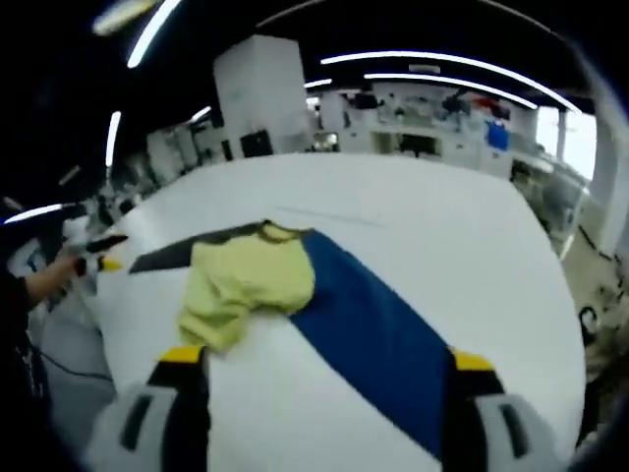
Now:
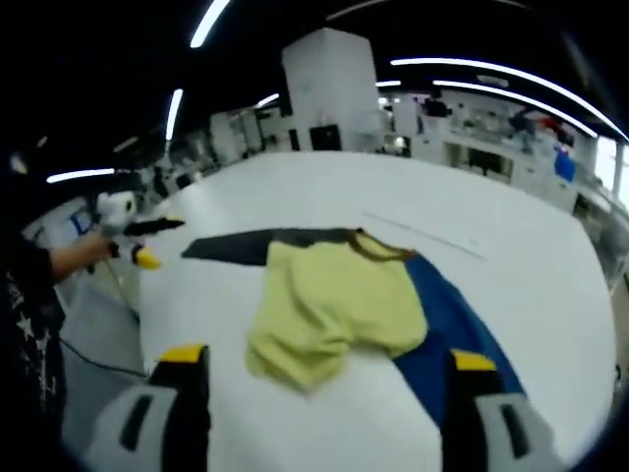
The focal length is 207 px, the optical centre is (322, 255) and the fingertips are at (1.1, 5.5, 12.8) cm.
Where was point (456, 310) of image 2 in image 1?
[347, 270]
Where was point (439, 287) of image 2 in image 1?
[333, 255]
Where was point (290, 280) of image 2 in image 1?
[206, 271]
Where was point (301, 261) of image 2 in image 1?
[215, 253]
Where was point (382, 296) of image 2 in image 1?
[279, 269]
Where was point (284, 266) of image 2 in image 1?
[203, 261]
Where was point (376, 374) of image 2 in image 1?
[274, 329]
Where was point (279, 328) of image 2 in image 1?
[195, 305]
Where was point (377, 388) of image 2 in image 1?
[276, 341]
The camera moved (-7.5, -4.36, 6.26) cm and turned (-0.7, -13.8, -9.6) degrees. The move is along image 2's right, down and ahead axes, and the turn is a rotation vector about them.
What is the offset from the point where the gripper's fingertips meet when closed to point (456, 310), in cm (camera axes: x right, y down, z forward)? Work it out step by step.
In image 1: (347, 270)
Lens distortion: too large to triangulate
Estimated depth ≈ 23.0 cm
Right of the camera ≈ 18.0 cm
Down from the camera ≈ 7.5 cm
From the fingertips = (right, down, depth) - fingertips = (18.0, 7.5, 23.0) - (1.1, 5.5, 12.8) = (16.9, 2.0, 10.2) cm
Between the fingers? no
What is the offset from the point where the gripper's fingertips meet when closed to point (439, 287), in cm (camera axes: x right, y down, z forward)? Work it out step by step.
In image 1: (333, 255)
Lens distortion: too large to triangulate
Estimated depth ≈ 26.8 cm
Right of the camera ≈ 17.3 cm
Down from the camera ≈ 4.8 cm
From the fingertips = (right, down, depth) - fingertips = (17.3, 4.8, 26.8) - (1.1, 5.5, 12.8) = (16.2, -0.7, 14.0) cm
Between the fingers? no
